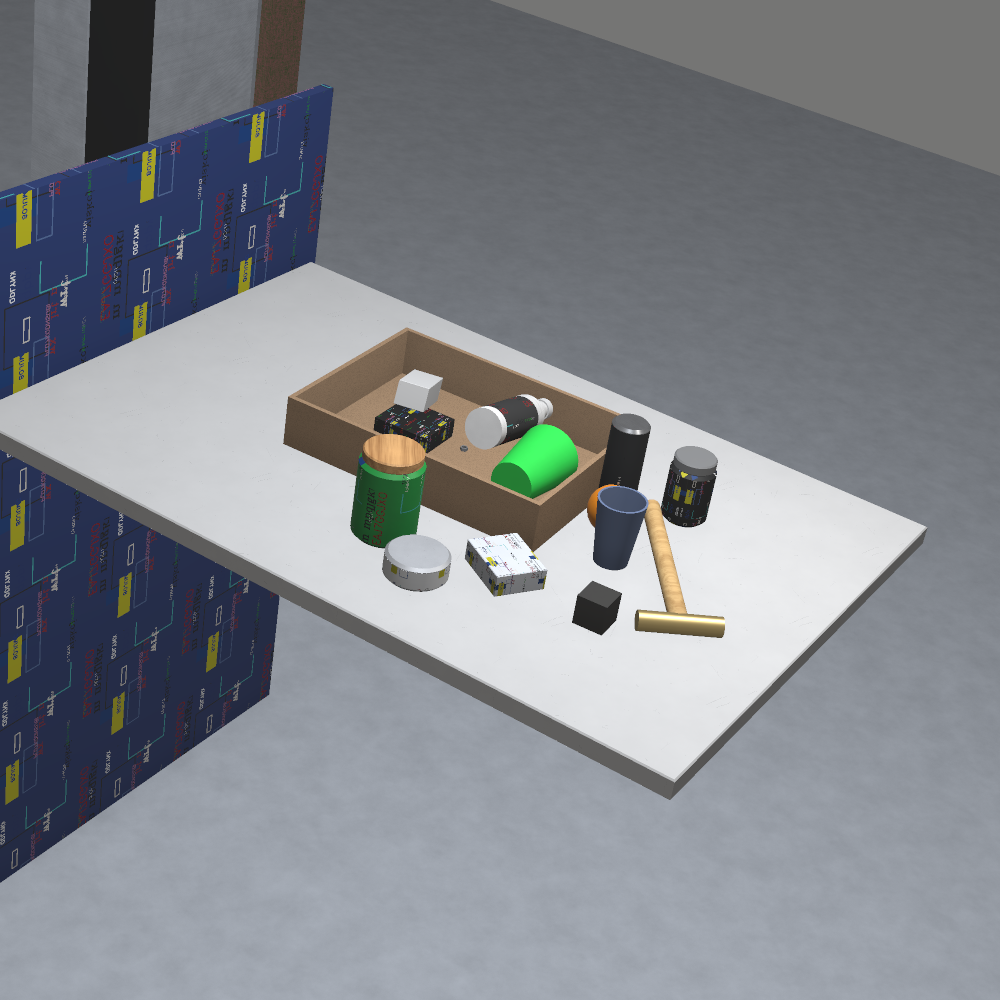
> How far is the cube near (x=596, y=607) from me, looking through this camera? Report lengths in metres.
2.38
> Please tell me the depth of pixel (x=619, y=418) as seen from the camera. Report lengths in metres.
2.60
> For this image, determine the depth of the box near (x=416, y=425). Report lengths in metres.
2.71
